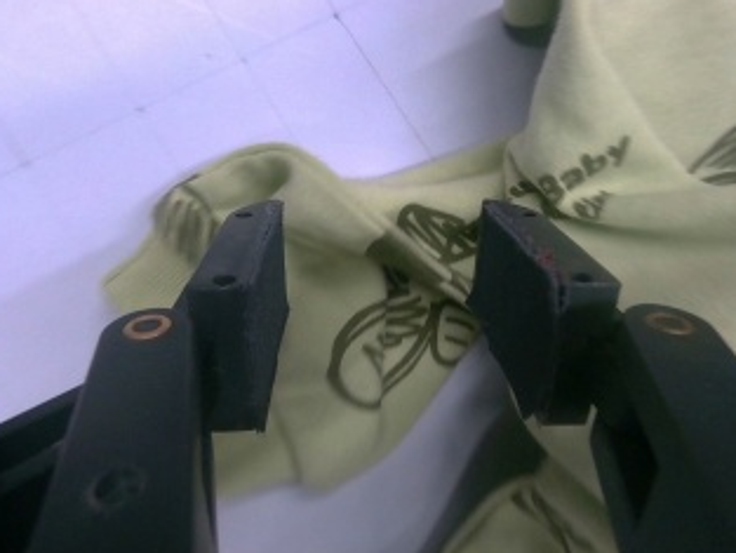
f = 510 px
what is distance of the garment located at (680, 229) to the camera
140 millimeters.
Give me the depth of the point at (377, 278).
124 millimeters.
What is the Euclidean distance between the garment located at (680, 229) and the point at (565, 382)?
84 millimeters.
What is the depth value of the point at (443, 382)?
136 millimeters.
